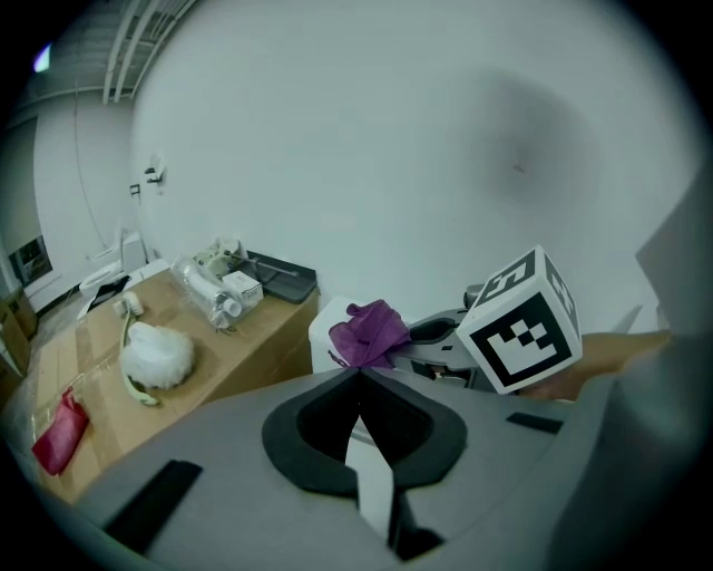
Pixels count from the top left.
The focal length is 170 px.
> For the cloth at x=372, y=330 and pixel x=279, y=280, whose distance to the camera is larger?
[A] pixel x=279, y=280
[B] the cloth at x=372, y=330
A
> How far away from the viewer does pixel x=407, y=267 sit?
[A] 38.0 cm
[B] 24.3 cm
A
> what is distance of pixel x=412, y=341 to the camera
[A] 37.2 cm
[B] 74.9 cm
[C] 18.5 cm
C
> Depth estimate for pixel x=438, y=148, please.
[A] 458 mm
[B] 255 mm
B
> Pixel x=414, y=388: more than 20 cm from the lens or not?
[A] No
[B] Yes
A
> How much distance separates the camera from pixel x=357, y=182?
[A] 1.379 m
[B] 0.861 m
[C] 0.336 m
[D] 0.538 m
C
